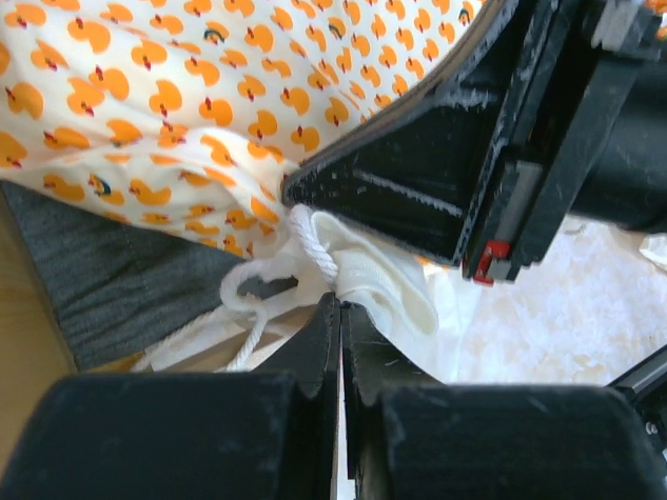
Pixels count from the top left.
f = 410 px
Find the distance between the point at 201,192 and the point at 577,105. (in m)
0.14
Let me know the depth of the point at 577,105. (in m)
0.11
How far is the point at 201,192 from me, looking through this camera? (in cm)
18
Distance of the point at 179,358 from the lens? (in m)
0.27
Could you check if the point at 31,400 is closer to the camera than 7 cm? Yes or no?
No
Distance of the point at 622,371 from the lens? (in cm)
50
